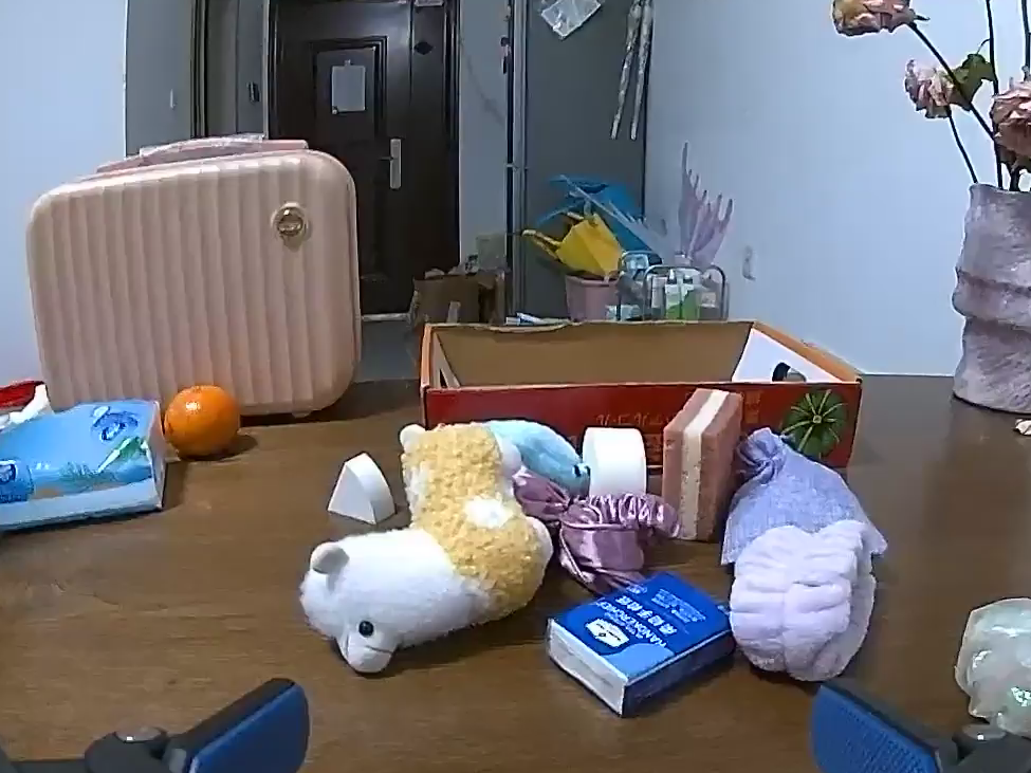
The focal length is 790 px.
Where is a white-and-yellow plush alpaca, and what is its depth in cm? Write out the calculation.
Location: (470, 559)
Opposite edges: (302, 589), (513, 496)
Apparent size = √((513 − 302)² + (589 − 496)²) = 231 px
Real size ≈ 10.9 cm
Distance from the camera = focal length × real size / apparent size = 790 × 10.9 / 231 = 37.3 cm
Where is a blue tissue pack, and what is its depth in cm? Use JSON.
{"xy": [88, 459], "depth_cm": 46.8}
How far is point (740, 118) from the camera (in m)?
2.008
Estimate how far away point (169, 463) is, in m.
0.583
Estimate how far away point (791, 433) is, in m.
0.572
